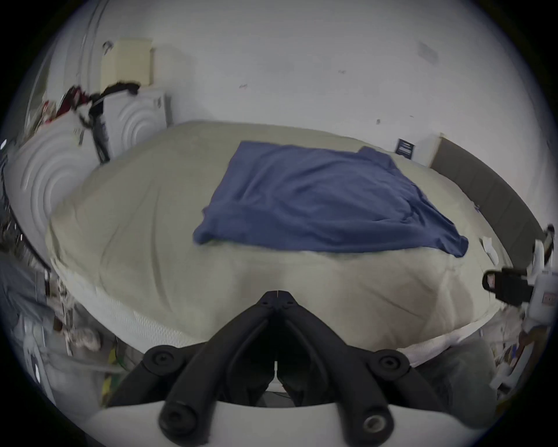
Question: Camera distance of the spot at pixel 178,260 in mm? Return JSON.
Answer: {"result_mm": 187}

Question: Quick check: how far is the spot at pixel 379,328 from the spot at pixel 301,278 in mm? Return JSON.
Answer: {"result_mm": 118}

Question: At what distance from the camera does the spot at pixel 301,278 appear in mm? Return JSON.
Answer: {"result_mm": 192}

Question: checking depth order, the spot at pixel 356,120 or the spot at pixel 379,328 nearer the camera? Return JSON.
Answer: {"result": "spot at pixel 379,328"}

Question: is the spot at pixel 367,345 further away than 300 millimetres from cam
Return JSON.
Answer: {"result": false}

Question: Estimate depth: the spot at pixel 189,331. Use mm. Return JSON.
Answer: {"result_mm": 132}

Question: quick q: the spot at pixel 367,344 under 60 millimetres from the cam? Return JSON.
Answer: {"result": false}

